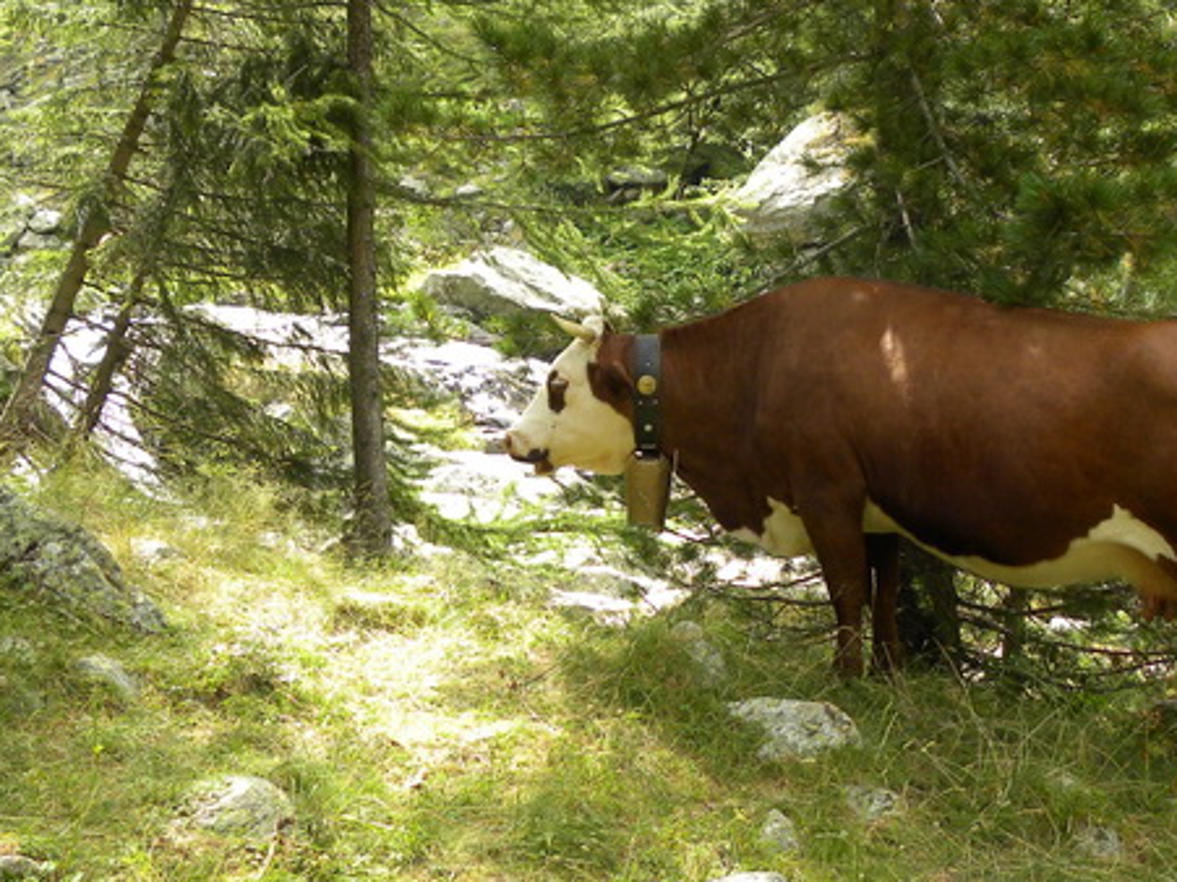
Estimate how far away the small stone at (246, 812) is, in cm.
432.0
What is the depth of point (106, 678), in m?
5.30
